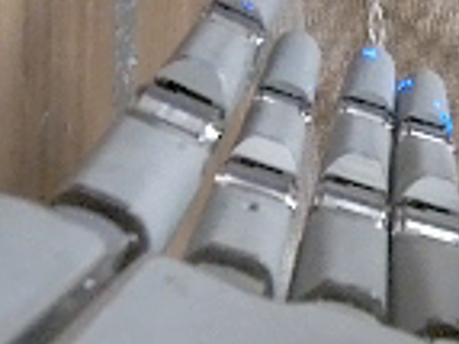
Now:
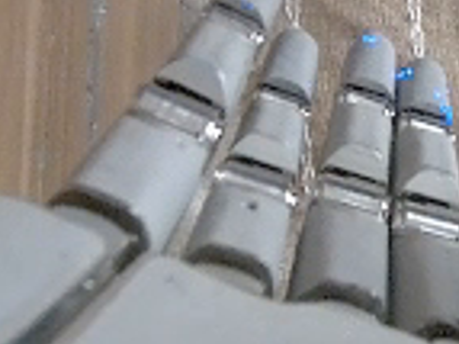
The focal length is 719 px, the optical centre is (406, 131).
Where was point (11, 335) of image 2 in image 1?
on the gripper
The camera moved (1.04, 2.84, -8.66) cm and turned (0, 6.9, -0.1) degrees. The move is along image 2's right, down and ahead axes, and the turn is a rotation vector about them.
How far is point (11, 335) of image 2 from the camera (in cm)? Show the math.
In image 1: it moves with the camera, so can't triangulate
Depth ≈ 6.5 cm
